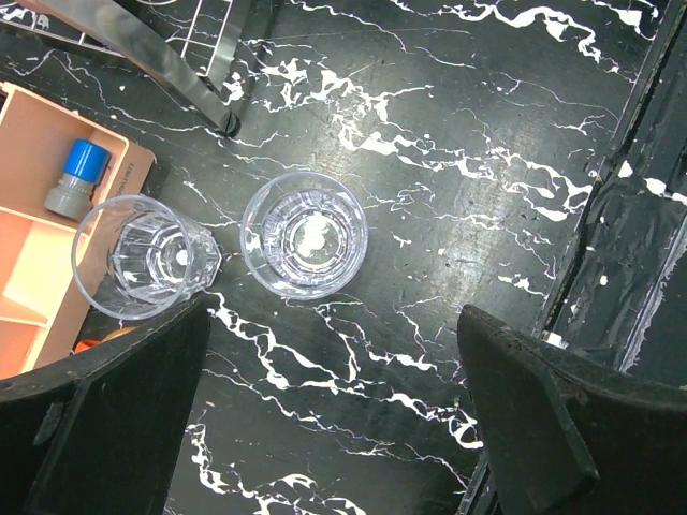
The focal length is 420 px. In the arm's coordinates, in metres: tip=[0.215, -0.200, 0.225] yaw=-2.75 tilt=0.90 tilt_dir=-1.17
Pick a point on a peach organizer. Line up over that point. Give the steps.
Peach organizer: pixel (44, 308)
Going straight down, the gripper lands at: (339, 290)
Error right in the image ≈ -0.246 m
Error up in the image ≈ -0.015 m
Image right, in the arm's axes = (cos(yaw), sin(yaw)) = (cos(-2.75), sin(-2.75)) = (-0.924, -0.382)
Image up, in the arm's axes = (-sin(yaw), cos(yaw)) = (0.382, -0.924)
Move = error right * image right + error up * image up = -0.246 * (-0.924, -0.382) + (-0.015) * (0.382, -0.924) = (0.222, 0.108) m
Goal = tip + move = (0.215, -0.200) + (0.222, 0.108) = (0.437, -0.092) m
Distance to move = sqrt(0.222^2 + 0.108^2) = 0.247 m
Already lined up (within 0.02 m)? 0.247 >= 0.02, so no
